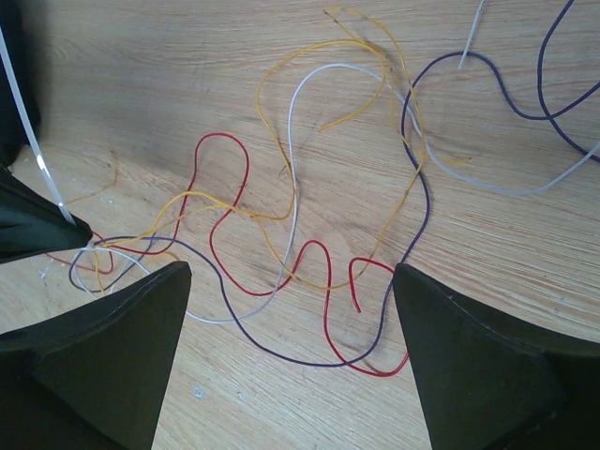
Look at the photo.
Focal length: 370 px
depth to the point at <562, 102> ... 20.9 centimeters.
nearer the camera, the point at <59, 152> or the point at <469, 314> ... The point at <469, 314>.
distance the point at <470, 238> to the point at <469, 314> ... 15.2 centimeters.
